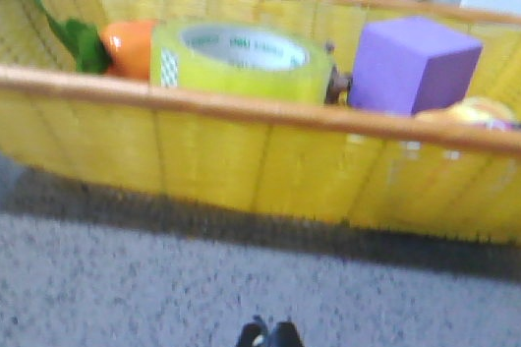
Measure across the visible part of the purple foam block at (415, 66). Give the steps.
Real span ≈ 8.2 cm
Edge pixels: (356, 56), (471, 77)
Apparent span = sqrt((471 - 356)^2 + (77 - 56)^2) = 117 px
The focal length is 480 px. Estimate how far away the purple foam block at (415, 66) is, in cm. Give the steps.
Distance = focal length * real span / apparent span = 480 * 8.2 / 117 = 33.6 cm
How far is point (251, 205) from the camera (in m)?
0.236
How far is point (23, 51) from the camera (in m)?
0.285
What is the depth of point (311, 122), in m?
0.177
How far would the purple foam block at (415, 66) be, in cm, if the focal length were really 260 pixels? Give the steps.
Distance = focal length * real span / apparent span = 260 * 8.2 / 117 = 18.2 cm
